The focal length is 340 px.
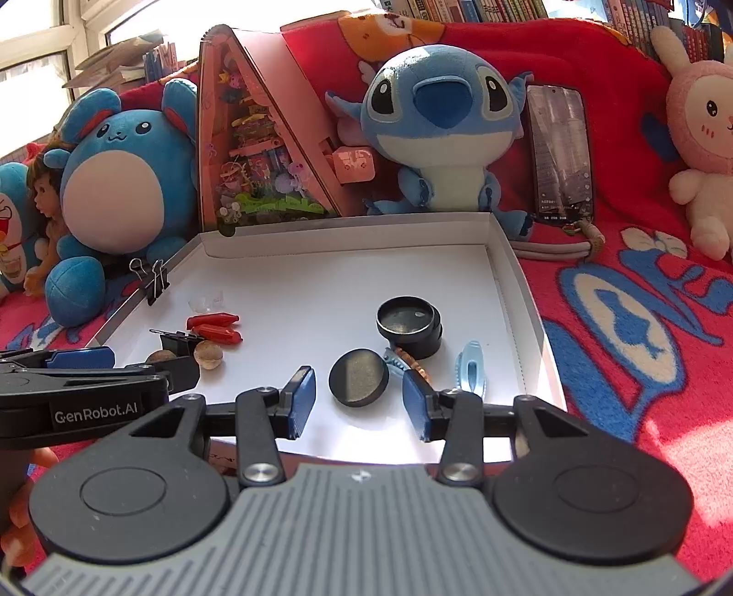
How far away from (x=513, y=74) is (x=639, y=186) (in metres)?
0.204

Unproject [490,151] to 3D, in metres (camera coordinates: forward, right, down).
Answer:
(0.269, 0.114, -0.123)

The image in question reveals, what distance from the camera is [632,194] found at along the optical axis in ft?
0.991

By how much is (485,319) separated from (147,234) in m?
0.355

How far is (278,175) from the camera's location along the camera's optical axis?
31.8 cm

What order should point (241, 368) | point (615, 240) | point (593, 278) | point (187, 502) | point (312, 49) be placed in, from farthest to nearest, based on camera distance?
1. point (312, 49)
2. point (615, 240)
3. point (593, 278)
4. point (241, 368)
5. point (187, 502)

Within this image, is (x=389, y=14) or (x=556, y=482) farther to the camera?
(x=389, y=14)

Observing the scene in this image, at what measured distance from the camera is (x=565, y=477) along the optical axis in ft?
0.159

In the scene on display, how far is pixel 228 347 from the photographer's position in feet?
0.748

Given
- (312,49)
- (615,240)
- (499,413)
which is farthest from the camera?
(312,49)

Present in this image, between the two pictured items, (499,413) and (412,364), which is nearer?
(499,413)

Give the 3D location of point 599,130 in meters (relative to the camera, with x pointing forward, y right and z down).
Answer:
(0.293, 0.276, -0.186)

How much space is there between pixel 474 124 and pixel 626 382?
0.222m

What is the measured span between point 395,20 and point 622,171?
321mm

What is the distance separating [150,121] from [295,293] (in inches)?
10.71

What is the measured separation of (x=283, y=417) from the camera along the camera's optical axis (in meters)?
0.088

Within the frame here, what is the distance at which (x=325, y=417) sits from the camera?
0.175 metres

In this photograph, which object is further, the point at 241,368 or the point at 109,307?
the point at 109,307

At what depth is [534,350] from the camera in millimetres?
164

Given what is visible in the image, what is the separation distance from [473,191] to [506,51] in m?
0.199

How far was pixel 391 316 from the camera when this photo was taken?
201 millimetres

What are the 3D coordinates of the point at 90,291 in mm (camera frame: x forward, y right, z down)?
(273, -284, 0)

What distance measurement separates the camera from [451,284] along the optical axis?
255 mm
